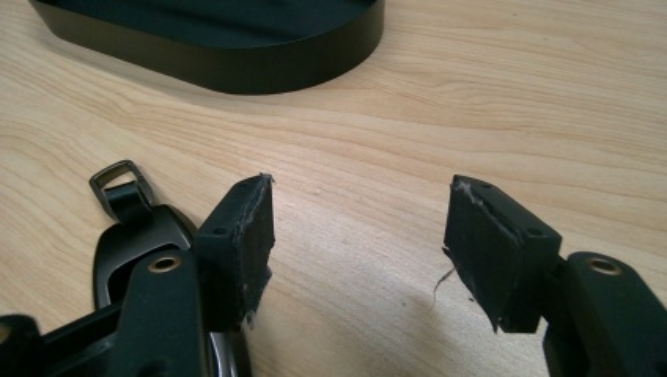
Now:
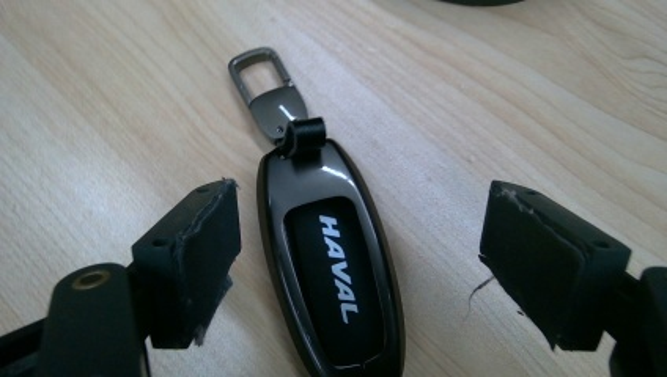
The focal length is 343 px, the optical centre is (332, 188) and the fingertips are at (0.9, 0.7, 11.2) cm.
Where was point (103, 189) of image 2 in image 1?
out of view
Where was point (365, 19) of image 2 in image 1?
[212, 122]
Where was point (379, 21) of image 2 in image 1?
[224, 119]
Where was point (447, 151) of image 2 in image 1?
[293, 192]
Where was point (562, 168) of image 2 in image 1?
[406, 175]
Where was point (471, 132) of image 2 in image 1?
[313, 172]
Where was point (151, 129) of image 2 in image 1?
[16, 251]
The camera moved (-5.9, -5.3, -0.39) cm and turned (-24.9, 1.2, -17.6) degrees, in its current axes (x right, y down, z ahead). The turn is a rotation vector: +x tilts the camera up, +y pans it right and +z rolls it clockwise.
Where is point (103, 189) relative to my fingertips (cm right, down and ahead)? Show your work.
Match in image 1: out of view, so can't triangulate
Estimated depth ≈ 13.0 cm
Right of the camera = (x − centre x) × depth / focal length = (103 − 332) × 13.0 / 343 = -8.7 cm
Down from the camera = (y − centre y) × depth / focal length = (189 − 188) × 13.0 / 343 = 0.0 cm
From the fingertips = (right, down, depth) − fingertips = (-8.7, 0.0, 13.0) − (0.9, 0.7, 11.2) = (-9.6, -0.7, 1.8) cm
If I closed now, would that point be between the fingertips? no
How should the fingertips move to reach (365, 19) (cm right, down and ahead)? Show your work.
Match in image 1: (212, 122)
Lens distortion: small
Without the rotation = (212, 122) rotated by (24.9, -1.2, 17.6) degrees = (233, -106)
Disparity in x = 233 − 365 = -132 px
Pixels from centre = 233 − 332 = -99 px
Depth = (focal length × move right − pixels from centre × move ahead) / disparity = (343 × (-5.9) − (-99) × (-0.39)) / (-132) = (-2023.7 − 38.61) / (-132) = -2062.31 / (-132) = 15.6 cm
Right of the camera = (x − centre x) × depth / focal length = (365 − 332) × 15.6 / 343 = 1.5 cm
Down from the camera = (y − centre y) × depth / focal length = (19 − 188) × 15.6 / 343 = -7.7 cm
From the fingertips = (right, down, depth) − fingertips = (1.5, -7.7, 15.6) − (0.9, 0.7, 11.2) = (0.6, -8.4, 4.4) cm
If I closed now, would that point be between the fingertips? no
